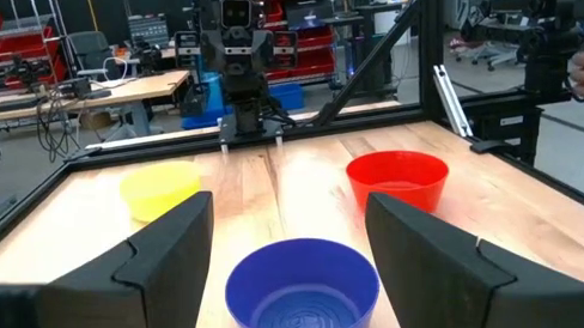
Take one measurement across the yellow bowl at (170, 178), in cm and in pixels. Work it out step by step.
Physical span ~ 11.4 cm
Edges: (128, 204), (197, 167)
Apparent span = sqrt((197 - 128)**2 + (204 - 167)**2) = 78 px
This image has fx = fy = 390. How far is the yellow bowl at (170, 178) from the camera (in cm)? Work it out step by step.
Distance from the camera = focal length * physical span / apparent span = 390 * 11.4 / 78 = 57.0 cm
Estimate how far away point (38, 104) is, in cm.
207.7
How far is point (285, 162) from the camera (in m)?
0.669
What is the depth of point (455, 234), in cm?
7.7
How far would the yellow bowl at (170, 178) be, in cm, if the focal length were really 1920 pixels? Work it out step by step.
Distance from the camera = focal length * physical span / apparent span = 1920 * 11.4 / 78 = 280.6 cm
